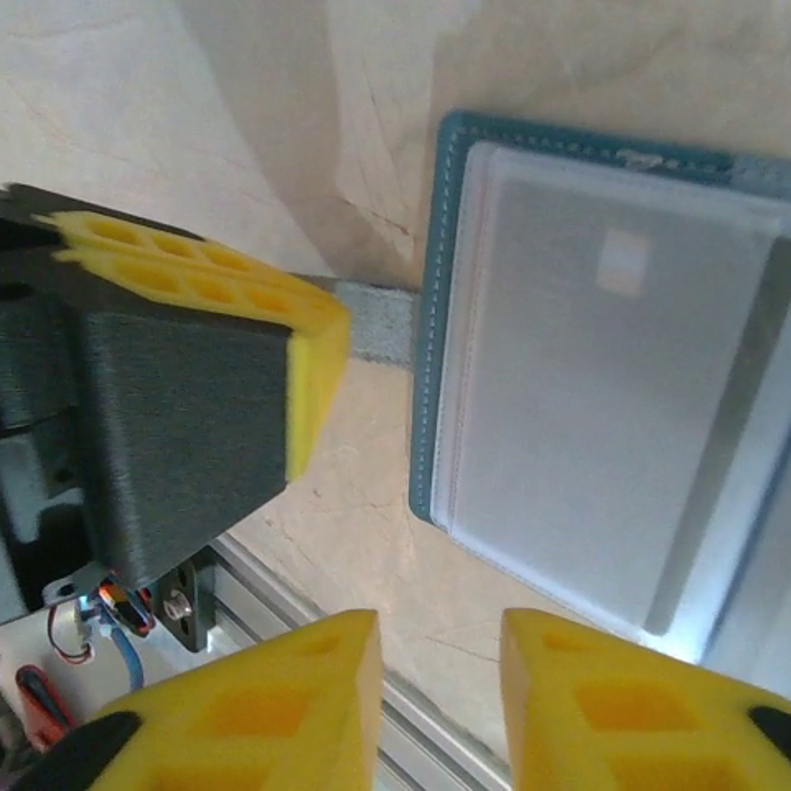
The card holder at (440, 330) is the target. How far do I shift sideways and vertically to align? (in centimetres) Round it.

right: 0 centimeters, up: 2 centimeters

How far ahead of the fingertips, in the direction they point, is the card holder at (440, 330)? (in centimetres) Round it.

7 centimeters

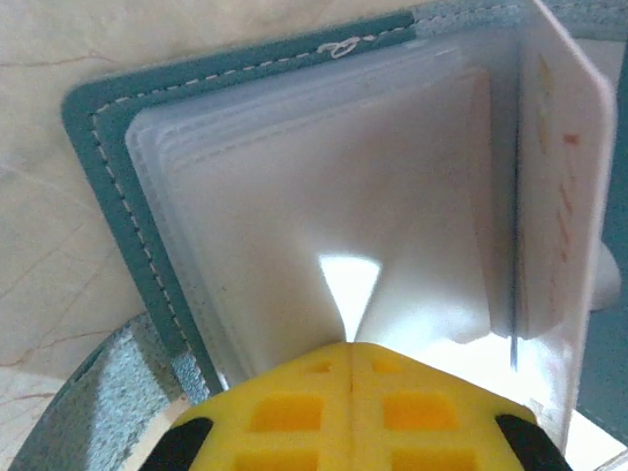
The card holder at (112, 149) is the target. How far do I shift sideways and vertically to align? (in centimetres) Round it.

left: 4 centimeters, up: 5 centimeters

